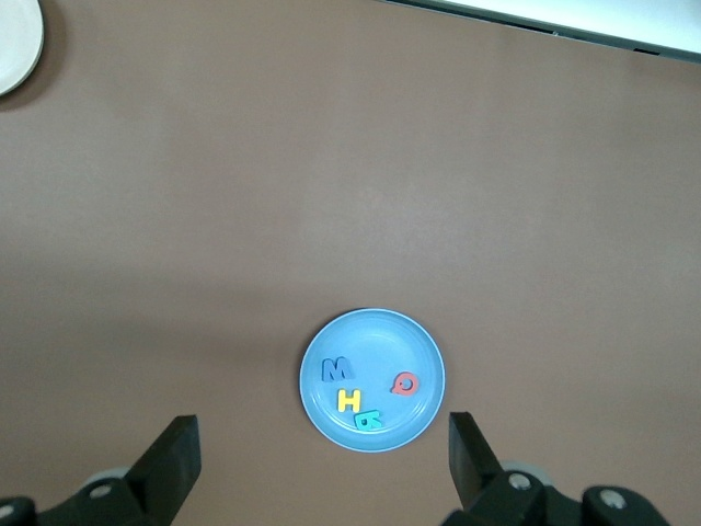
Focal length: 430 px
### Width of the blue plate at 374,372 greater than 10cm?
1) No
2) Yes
2

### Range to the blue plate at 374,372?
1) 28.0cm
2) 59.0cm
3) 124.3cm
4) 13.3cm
2

